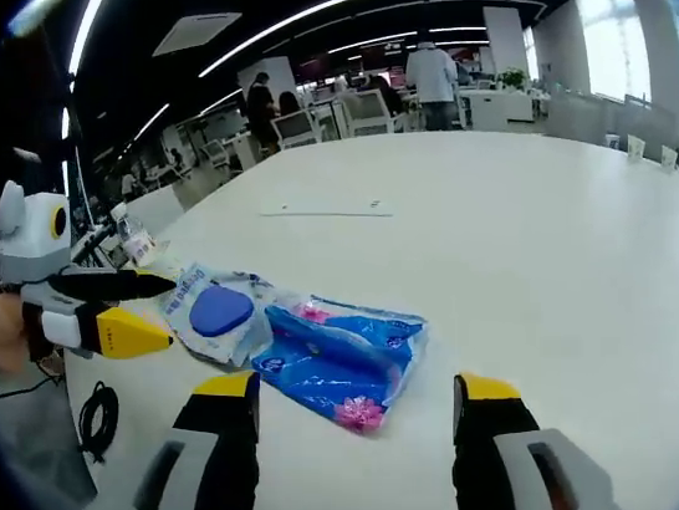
Prompt: Estimate depth: the surface at 266,51.
Response: Approximately 436.6 centimeters.

Prompt: Give the depth of the surface at 335,418 relative to the camera.
Response: About 16.7 centimeters from the camera.

Prompt: Measure how far the surface at 534,233 and the surface at 291,266 are from each other.
Response: Around 32.8 centimeters.

Prompt: Which is nearer to the camera, would you say: the surface at 534,233 or the surface at 136,350?
Response: That would be the surface at 136,350.

